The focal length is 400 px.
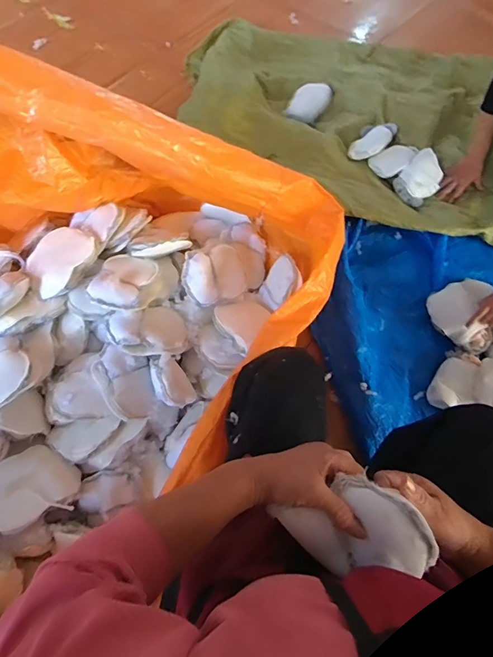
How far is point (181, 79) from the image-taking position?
1486mm

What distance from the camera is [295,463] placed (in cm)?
41.8

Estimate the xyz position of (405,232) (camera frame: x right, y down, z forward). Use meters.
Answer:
(0.477, -0.289, 1.199)

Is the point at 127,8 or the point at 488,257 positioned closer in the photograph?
the point at 488,257

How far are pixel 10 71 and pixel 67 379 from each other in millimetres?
556

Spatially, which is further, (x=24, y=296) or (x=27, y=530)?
(x=24, y=296)

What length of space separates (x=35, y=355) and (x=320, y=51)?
4.815 feet

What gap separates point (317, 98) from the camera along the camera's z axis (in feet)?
4.427

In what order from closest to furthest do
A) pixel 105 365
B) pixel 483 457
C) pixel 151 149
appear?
pixel 483 457
pixel 151 149
pixel 105 365

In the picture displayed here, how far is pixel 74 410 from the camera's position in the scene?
0.831 metres

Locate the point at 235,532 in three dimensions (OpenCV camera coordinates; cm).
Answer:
(-1.3, 23.3, 45.6)

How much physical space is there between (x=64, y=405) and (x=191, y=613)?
0.531 metres

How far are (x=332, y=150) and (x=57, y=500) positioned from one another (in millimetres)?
1206

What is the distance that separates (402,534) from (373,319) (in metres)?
0.756

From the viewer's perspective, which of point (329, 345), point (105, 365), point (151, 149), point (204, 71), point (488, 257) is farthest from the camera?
point (204, 71)

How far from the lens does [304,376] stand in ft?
1.895

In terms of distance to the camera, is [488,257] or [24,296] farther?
[488,257]

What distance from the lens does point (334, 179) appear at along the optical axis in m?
1.225

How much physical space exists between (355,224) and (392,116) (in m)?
0.474

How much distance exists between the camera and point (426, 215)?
1.174 m

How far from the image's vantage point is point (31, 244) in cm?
99.4

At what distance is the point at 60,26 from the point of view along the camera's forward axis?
1.575 metres

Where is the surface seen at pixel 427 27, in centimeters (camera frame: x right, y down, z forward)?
(82.8, -137.8, 182.9)
